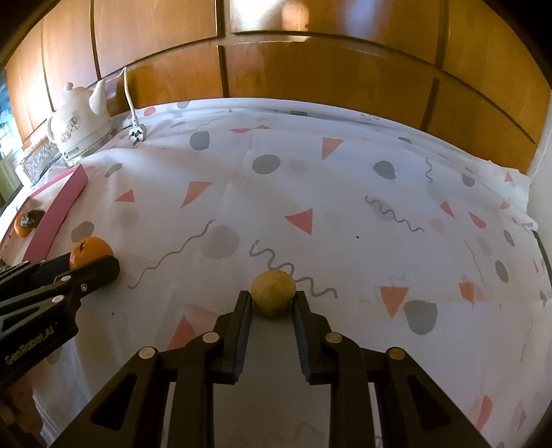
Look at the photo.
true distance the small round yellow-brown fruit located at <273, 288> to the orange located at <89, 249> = 12.7cm
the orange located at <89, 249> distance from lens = 10.6cm
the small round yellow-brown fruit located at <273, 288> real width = 2.3cm
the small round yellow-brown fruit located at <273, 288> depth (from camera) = 10.9cm
